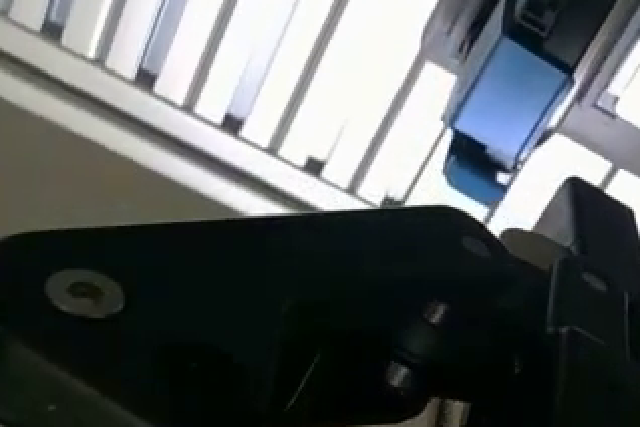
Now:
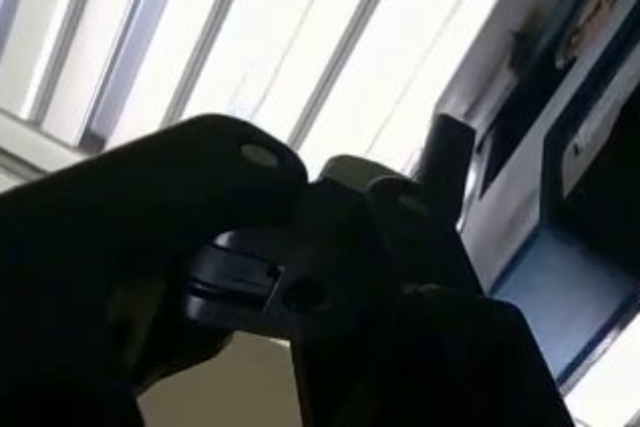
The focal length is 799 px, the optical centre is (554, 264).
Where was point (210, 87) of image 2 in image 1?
[240, 26]
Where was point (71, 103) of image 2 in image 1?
[127, 46]
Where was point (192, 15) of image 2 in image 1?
out of view
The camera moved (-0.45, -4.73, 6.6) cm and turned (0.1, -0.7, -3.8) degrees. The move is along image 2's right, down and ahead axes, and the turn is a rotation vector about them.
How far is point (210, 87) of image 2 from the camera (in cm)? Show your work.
Same point in image 1: (240, 26)
Lens distortion: small
Without the rotation = (240, 26) rotated by (-0.1, 0.7, 3.8) degrees = (268, 9)
Disparity in y = 9 - 87 = -78 px
Pixels from centre = 9 - 264 = -255 px
Depth = (focal length · move down - pixels from centre · move ahead) / disparity = (799 · (-4.73) - (-255) · 6.6) / (-78) = (-3779.27 - (-1683)) / (-78) = -2096.27 / (-78) = 26.9 cm
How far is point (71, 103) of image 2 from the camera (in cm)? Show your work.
Same point in image 1: (127, 46)
Lens distortion: small
Without the rotation = (127, 46) rotated by (-0.1, 0.7, 3.8) degrees = (155, 22)
Disparity in x = 155 - 71 = 84 px
Pixels from centre = 155 - 554 = -399 px
Depth = (focal length · move right - pixels from centre · move ahead) / disparity = (799 · (-0.45) - (-399) · 6.6) / 84 = (-359.55 - (-2633.4)) / 84 = 2273.85 / 84 = 27.1 cm
